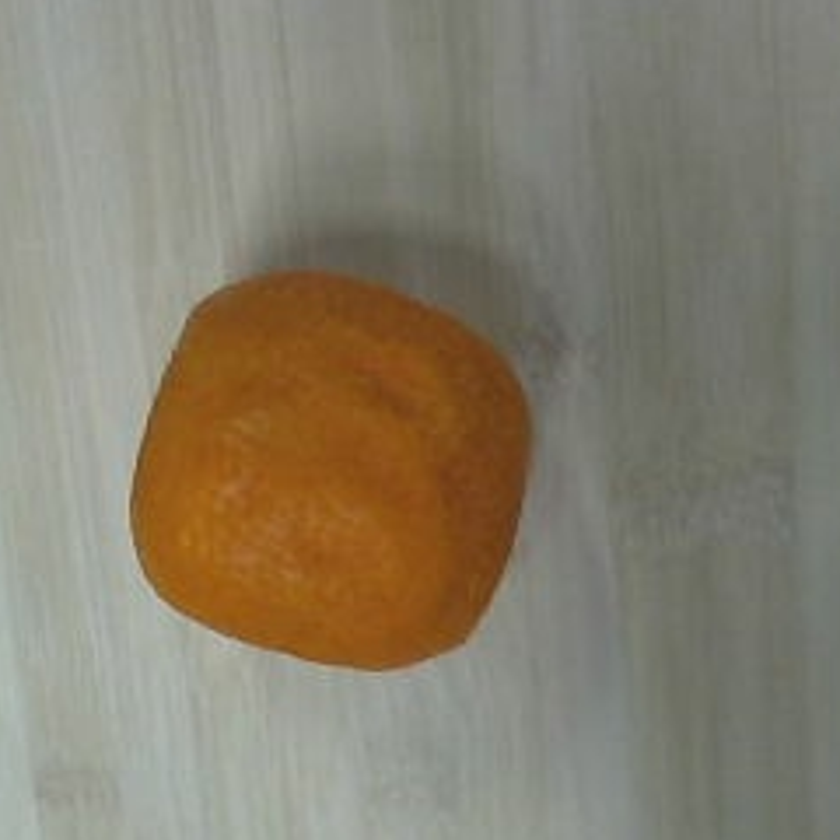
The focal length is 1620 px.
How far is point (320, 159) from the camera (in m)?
0.331
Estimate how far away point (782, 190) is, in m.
0.326
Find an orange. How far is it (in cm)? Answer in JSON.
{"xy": [334, 460], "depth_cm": 27.8}
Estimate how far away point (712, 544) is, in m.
0.347
